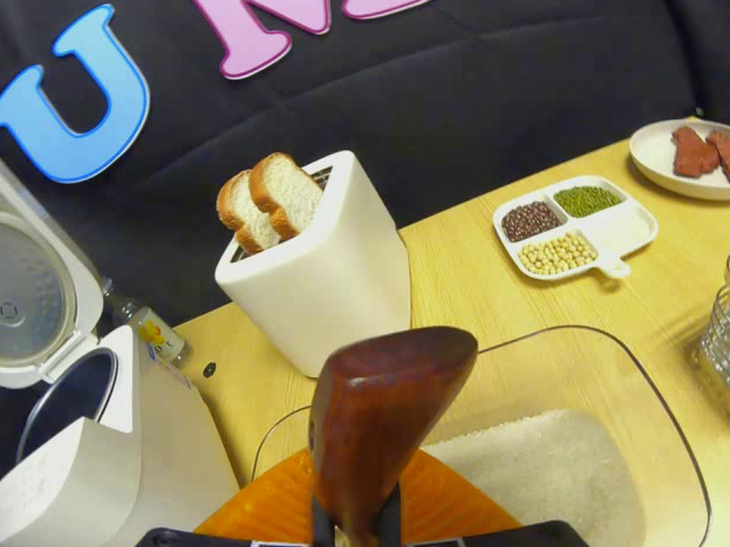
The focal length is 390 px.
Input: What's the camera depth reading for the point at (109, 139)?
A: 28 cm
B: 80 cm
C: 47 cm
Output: C
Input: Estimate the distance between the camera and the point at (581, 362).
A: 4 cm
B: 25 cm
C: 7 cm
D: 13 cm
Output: B
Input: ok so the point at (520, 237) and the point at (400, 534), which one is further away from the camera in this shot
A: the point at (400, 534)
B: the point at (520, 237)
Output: B
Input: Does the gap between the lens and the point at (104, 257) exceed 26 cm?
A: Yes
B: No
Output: A
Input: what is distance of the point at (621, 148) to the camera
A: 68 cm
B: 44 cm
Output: B
